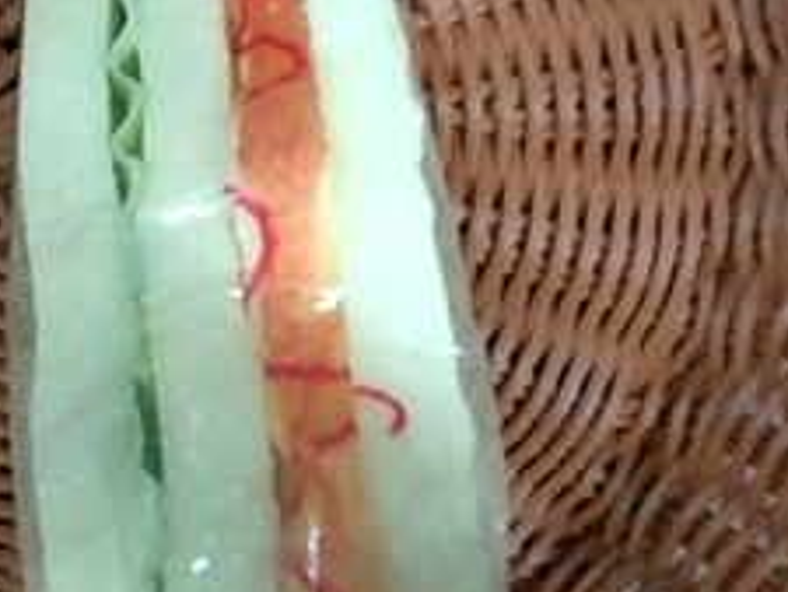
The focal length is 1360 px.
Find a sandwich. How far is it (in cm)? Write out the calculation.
Location: (260, 450)
Opposite edges: (16, 423), (491, 392)
Size in pixels = √((491 − 16)² + (423 − 392)²) = 476 px
True size ≈ 5.4 cm
Distance = focal length × true size ÷ size in pixels = 1360 × 5.4 ÷ 476 = 15.4 cm
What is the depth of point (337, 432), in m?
0.148
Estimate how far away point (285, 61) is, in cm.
17.0
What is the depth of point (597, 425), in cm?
23.1
